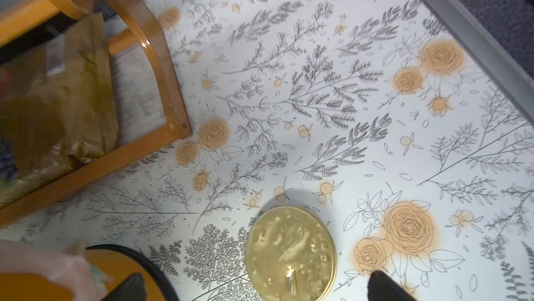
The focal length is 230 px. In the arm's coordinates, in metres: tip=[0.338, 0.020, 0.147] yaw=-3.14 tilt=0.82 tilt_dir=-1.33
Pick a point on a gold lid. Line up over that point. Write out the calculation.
Gold lid: at (291, 258)
Spot straight below the gripper: (288, 259)
Offset right in the picture ≈ 0.003 m
Offset up in the picture ≈ 0.001 m
Picture right, in the arm's axes = (cos(yaw), sin(yaw)) = (cos(-3.14), sin(-3.14)) = (-1.000, -0.002)
Picture up, in the arm's axes = (-sin(yaw), cos(yaw)) = (0.002, -1.000)
Move = offset right * picture right + offset up * picture up = 0.003 * (-1.000, -0.002) + 0.001 * (0.002, -1.000) = (-0.003, -0.001) m
New position = tip + move = (0.338, 0.020) + (-0.003, -0.001) = (0.335, 0.019) m
Length of the move = sqrt((-0.003)^2 + (-0.001)^2) = 0.003 m
Lined up to begin with (within 0.02 m)? 0.003 < 0.02, so yes
